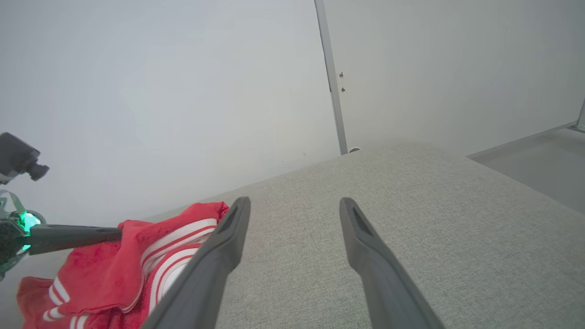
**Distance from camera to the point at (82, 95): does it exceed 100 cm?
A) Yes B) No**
B

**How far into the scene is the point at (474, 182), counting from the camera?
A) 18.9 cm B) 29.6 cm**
B

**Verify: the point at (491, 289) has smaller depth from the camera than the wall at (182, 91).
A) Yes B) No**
A

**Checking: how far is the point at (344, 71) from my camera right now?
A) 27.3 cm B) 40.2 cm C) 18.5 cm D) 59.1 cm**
D

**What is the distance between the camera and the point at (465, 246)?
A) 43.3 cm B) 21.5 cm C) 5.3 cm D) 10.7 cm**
B

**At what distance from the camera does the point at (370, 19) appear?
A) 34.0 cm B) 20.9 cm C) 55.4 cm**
C

